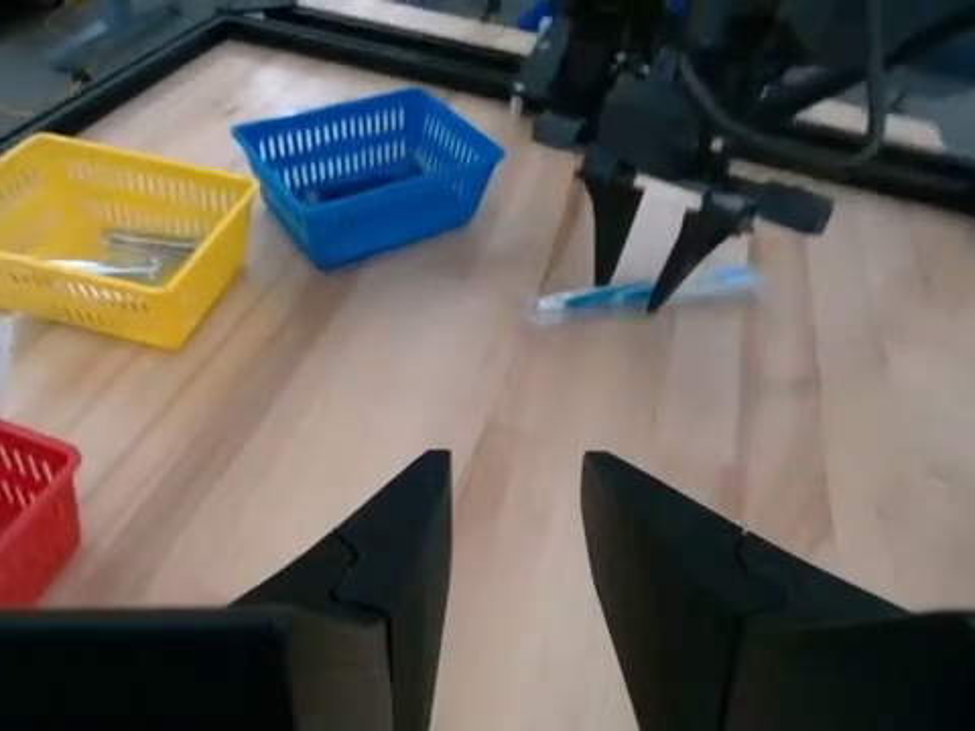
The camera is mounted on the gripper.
Camera view: the red basket located at 23,551 left or right of the gripper?
(a) right
(b) left
(b) left
Is the yellow basket located at 70,189 leftward or rightward of the gripper?
(a) left
(b) right
(a) left
I'd like to know the vertical offset, gripper frame, from my fingers' line to the red basket located at 23,551.
(a) 9.5 cm down
(b) 9.5 cm up
(a) 9.5 cm down
